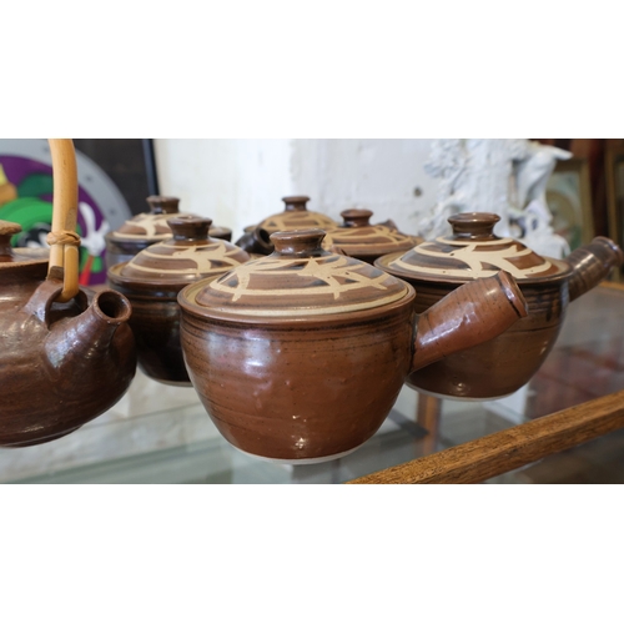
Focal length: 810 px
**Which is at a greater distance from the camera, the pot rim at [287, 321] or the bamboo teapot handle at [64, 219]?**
the bamboo teapot handle

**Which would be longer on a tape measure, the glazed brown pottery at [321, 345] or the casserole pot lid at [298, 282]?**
the glazed brown pottery

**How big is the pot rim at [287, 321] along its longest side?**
roughly 0.155 meters

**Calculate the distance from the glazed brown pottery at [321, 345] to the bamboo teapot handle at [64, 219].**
roughly 0.223 meters

